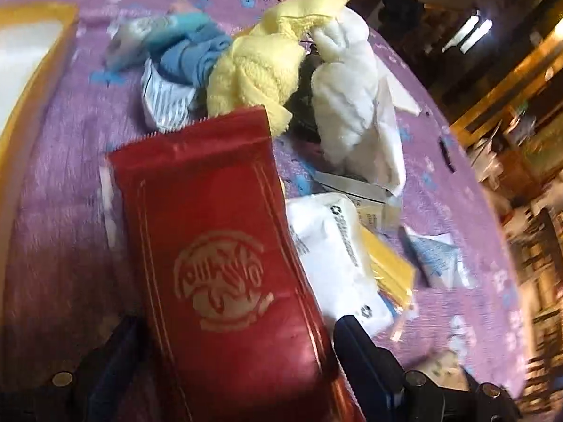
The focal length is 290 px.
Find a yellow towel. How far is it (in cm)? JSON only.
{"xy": [257, 72], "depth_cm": 12.4}
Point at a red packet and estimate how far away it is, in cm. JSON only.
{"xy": [254, 399], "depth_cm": 9.0}
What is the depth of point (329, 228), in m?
0.136
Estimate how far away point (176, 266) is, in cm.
10.6
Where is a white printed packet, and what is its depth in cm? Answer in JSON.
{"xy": [325, 227], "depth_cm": 13.5}
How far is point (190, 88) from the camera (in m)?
0.156
